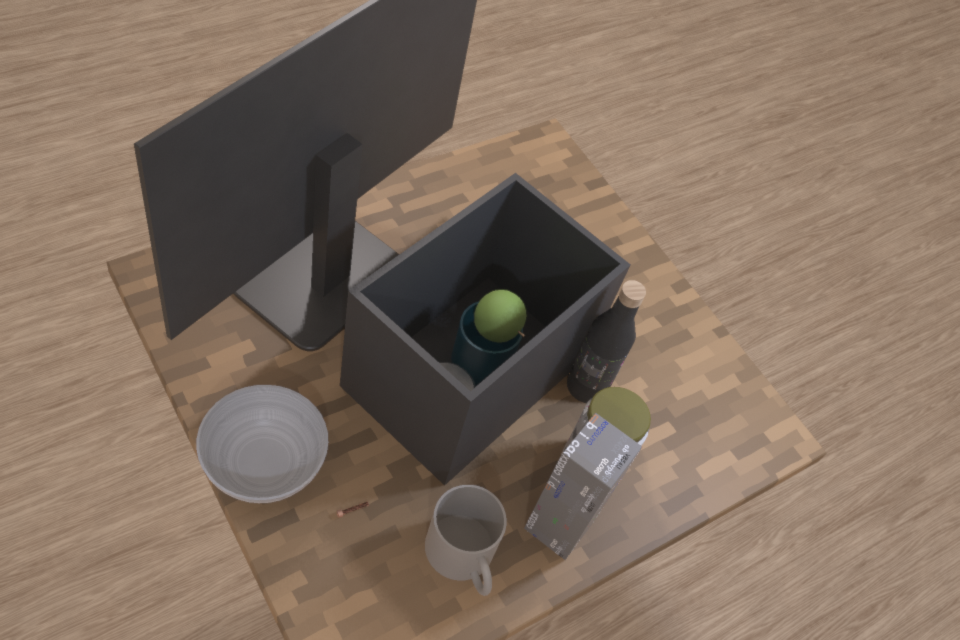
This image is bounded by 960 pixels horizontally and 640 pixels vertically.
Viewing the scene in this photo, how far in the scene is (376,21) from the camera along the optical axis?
111.8 centimetres

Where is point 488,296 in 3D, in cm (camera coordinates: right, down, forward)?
(1.1, -3.1, 129.7)

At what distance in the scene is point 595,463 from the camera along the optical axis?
109.0 centimetres

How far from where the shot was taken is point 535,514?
4.005 feet

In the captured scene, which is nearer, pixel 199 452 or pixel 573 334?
pixel 199 452

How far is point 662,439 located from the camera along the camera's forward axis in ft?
4.508

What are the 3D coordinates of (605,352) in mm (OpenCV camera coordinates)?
(163, 42, 1282)

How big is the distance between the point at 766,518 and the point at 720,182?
3.325 ft

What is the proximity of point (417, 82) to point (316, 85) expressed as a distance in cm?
22.1

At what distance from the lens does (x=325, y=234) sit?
1.293m

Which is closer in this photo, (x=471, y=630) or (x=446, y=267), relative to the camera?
(x=471, y=630)

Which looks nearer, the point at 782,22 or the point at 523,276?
the point at 523,276

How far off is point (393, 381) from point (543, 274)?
0.292 m

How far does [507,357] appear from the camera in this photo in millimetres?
1322

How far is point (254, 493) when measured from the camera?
1220 mm

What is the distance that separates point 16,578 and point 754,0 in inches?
109.17

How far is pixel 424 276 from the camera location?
128.4cm
